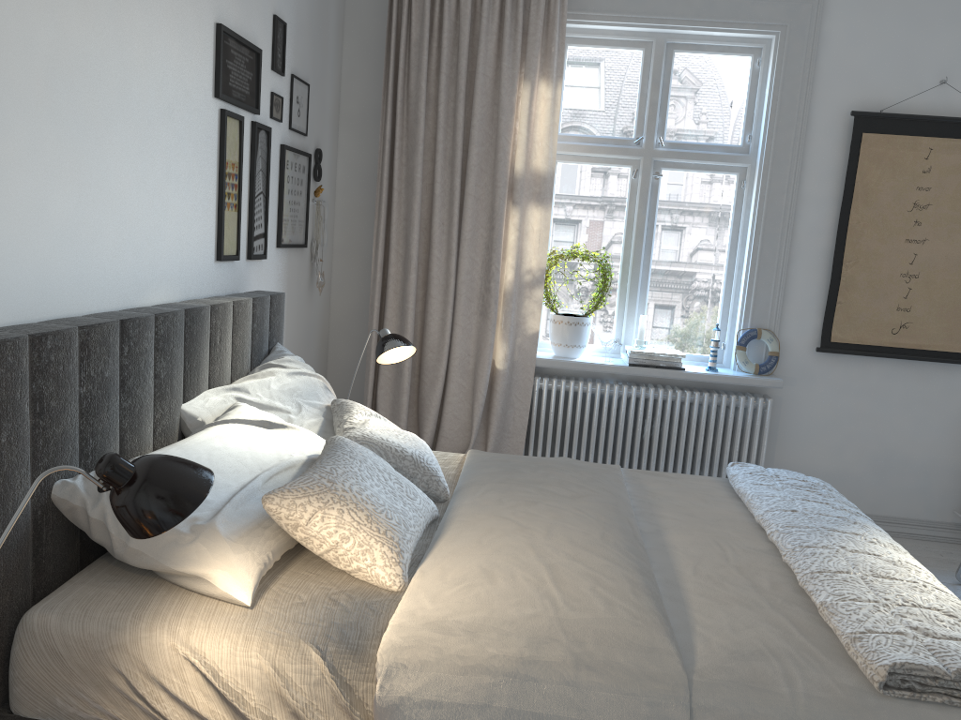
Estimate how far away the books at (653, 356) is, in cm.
411.6
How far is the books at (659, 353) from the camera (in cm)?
411.2
